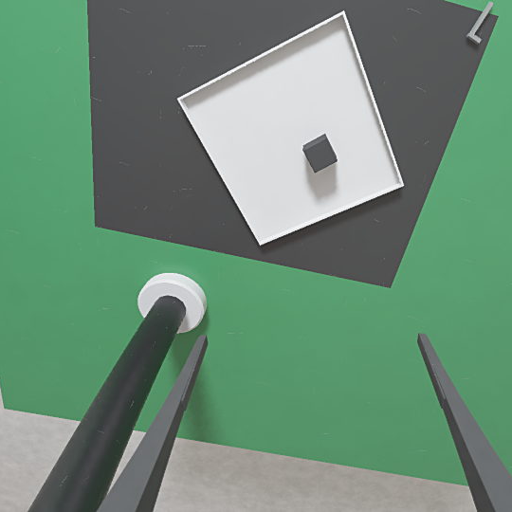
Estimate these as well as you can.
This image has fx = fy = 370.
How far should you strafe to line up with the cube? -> 10 mm right.
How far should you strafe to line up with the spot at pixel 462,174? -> 181 mm right.
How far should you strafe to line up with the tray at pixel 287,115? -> 25 mm left.
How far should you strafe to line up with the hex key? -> 167 mm right.
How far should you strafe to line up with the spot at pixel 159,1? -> 148 mm left.
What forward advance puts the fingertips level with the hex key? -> Roughly 319 mm.
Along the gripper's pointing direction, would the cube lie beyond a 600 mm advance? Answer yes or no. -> No.
